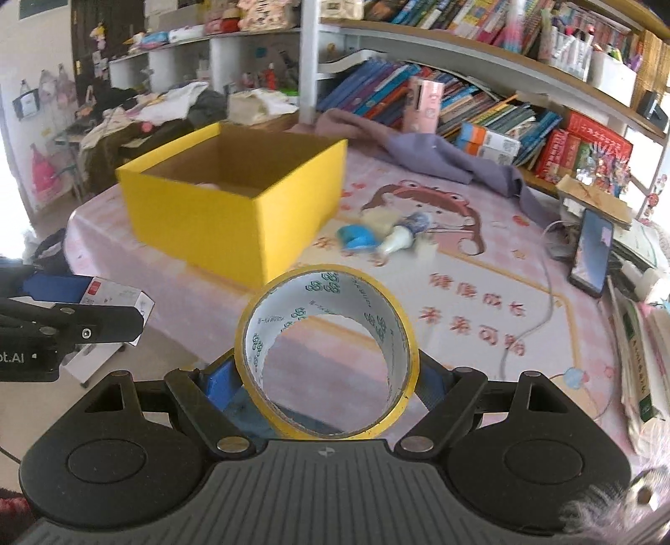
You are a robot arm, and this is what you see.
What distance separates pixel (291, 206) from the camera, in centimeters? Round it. 32 centimeters
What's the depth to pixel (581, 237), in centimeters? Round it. 40 centimeters
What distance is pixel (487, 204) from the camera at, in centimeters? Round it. 55 centimeters
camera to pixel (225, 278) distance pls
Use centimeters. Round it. 35 centimeters
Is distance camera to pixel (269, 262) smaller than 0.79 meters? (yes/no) Yes
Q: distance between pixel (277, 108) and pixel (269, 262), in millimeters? 468 millimeters
